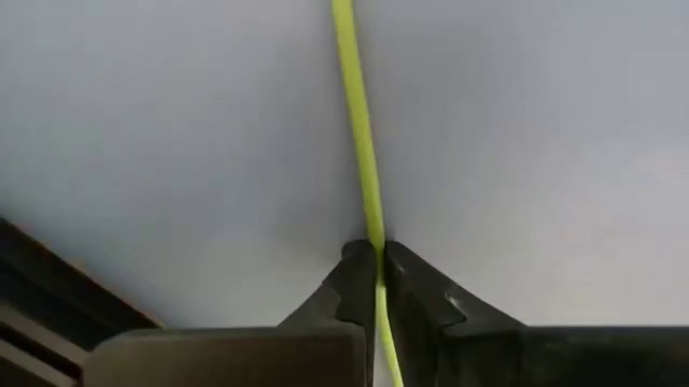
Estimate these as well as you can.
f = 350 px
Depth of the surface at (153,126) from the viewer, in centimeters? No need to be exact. The depth is 9 centimeters.
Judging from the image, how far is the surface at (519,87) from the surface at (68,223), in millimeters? Roughly 129 millimeters in a straight line.
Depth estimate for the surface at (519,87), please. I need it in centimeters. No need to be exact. Maybe 9 centimeters.
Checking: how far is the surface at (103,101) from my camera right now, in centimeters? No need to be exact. The camera is 8 centimeters from the surface at (103,101).
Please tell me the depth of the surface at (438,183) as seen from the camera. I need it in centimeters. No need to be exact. 10 centimeters or so.
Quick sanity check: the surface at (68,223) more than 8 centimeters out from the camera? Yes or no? Yes
